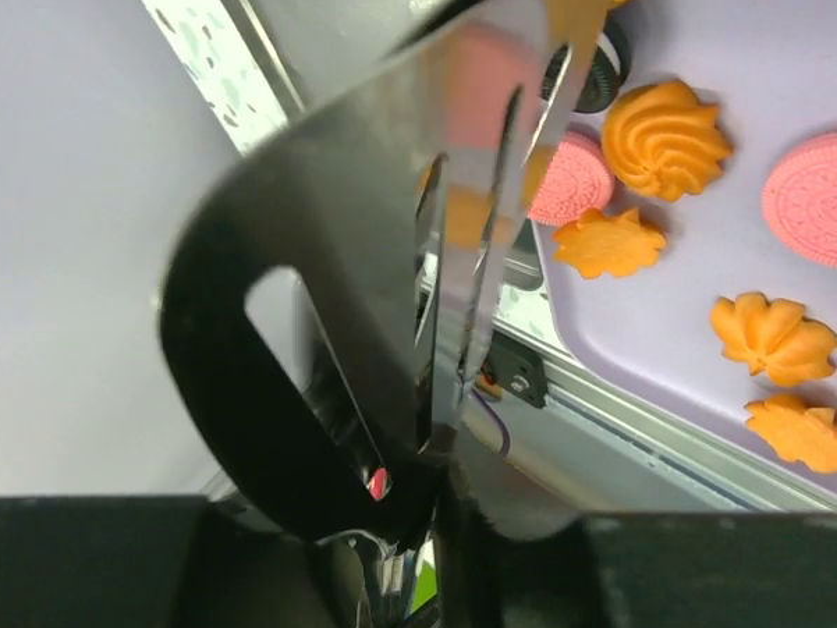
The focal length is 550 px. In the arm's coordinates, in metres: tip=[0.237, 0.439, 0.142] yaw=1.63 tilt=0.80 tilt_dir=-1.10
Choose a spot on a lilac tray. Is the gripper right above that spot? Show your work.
Lilac tray: pixel (758, 56)
Where the gripper would land: (630, 167)
Error right in the picture ≈ 0.012 m
Error up in the picture ≈ 0.042 m
Picture right, in the arm's axes = (cos(yaw), sin(yaw)) = (cos(1.63), sin(1.63)) = (-0.059, 0.998)
Picture up, in the arm's axes = (-sin(yaw), cos(yaw)) = (-0.998, -0.059)
Move = error right × picture right + error up × picture up = 0.012 × (-0.059, 0.998) + 0.042 × (-0.998, -0.059) = (-0.043, 0.009) m
Target = tip + move = (0.237, 0.439) + (-0.043, 0.009) = (0.194, 0.448) m
Length of the move = √((-0.043)² + 0.009²) = 0.044 m
Lined up (within 0.02 m)? 0.044 ≥ 0.02, so no
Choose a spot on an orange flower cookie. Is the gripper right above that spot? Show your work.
Orange flower cookie: pixel (665, 146)
Where the gripper would land: (630, 167)
Error right in the picture ≈ 0.006 m
Error up in the picture ≈ 0.014 m
Picture right, in the arm's axes = (cos(yaw), sin(yaw)) = (cos(1.63), sin(1.63)) = (-0.059, 0.998)
Picture up, in the arm's axes = (-sin(yaw), cos(yaw)) = (-0.998, -0.059)
Move = error right × picture right + error up × picture up = 0.006 × (-0.059, 0.998) + 0.014 × (-0.998, -0.059) = (-0.014, 0.005) m
Target = tip + move = (0.237, 0.439) + (-0.014, 0.005) = (0.223, 0.444) m
Length of the move = √((-0.014)² + 0.005²) = 0.015 m
Lined up (within 0.02 m)? 0.015 < 0.02, so yes
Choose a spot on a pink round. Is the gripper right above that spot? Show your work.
Pink round: pixel (801, 185)
Where the gripper would land: (630, 167)
Error right in the picture ≈ 0.042 m
Error up in the picture ≈ 0.021 m (measured parallel to the ground, though from here the point appears below the landing spot)
Picture right, in the arm's axes = (cos(yaw), sin(yaw)) = (cos(1.63), sin(1.63)) = (-0.059, 0.998)
Picture up, in the arm's axes = (-sin(yaw), cos(yaw)) = (-0.998, -0.059)
Move = error right × picture right + error up × picture up = 0.042 × (-0.059, 0.998) + 0.021 × (-0.998, -0.059) = (-0.023, 0.041) m
Target = tip + move = (0.237, 0.439) + (-0.023, 0.041) = (0.214, 0.480) m
Length of the move = √((-0.023)² + 0.041²) = 0.047 m
Lined up (within 0.02 m)? 0.047 ≥ 0.02, so no
